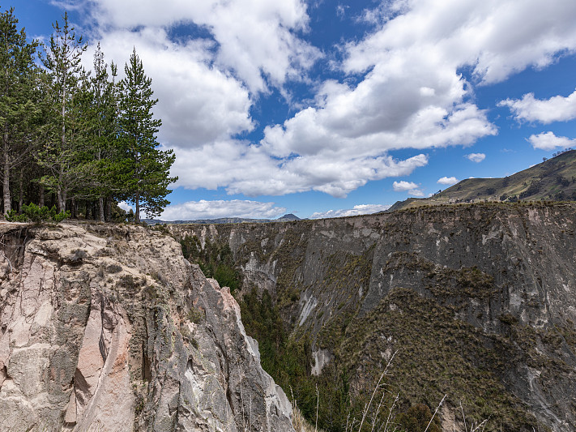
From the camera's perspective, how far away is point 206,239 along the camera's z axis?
70045 millimetres

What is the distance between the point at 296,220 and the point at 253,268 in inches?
636

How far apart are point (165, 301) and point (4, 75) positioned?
17.6 m

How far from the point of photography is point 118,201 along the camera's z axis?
22327 mm

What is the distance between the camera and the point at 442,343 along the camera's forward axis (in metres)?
34.7

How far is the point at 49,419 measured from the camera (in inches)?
321

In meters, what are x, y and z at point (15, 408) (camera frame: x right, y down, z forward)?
(-8.41, 5.93, 8.01)

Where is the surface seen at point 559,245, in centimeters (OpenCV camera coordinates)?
(3468, 388, 3526)

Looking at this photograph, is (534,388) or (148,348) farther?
(534,388)

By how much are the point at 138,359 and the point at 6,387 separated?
12.4 ft

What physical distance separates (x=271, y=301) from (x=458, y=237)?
39.4 meters

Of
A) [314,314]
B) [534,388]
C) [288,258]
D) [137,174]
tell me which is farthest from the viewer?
[288,258]

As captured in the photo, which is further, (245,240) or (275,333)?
(245,240)

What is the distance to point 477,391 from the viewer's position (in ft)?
101

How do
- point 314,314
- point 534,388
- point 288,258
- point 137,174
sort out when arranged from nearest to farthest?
point 137,174, point 534,388, point 314,314, point 288,258

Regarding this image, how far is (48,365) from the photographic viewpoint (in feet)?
27.7

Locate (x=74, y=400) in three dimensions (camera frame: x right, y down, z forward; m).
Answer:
(-6.96, 6.03, 8.52)

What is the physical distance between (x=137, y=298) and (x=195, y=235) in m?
61.1

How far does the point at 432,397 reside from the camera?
31516 mm

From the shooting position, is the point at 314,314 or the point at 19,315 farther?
the point at 314,314

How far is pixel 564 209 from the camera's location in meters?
36.7

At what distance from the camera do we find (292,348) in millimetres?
46201

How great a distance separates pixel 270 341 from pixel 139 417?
131 ft
